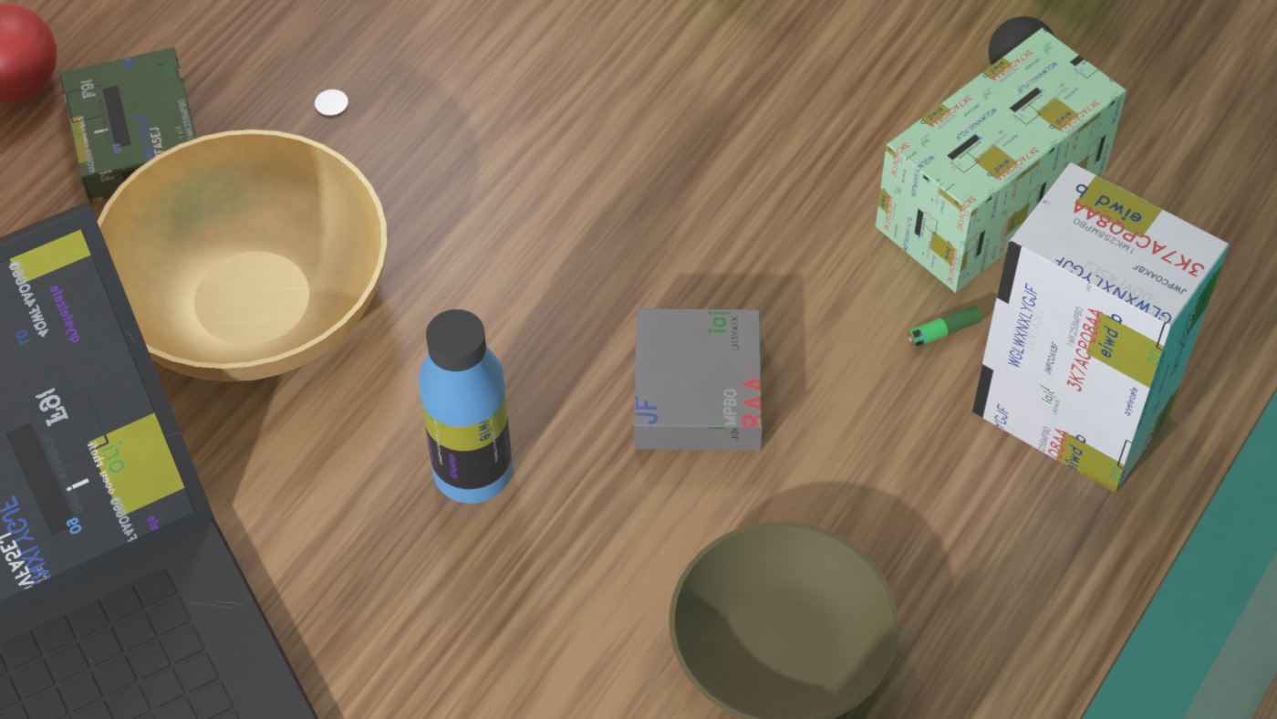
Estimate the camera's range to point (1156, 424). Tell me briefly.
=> Point (1156, 424) sits about 125.7 cm away.
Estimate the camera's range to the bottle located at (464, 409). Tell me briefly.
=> The bottle located at (464, 409) sits about 117.6 cm away.
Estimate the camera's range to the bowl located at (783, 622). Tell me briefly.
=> The bowl located at (783, 622) sits about 120.8 cm away.
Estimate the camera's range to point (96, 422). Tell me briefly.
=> Point (96, 422) sits about 117.3 cm away.
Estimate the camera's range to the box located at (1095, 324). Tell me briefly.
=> The box located at (1095, 324) sits about 115.6 cm away.
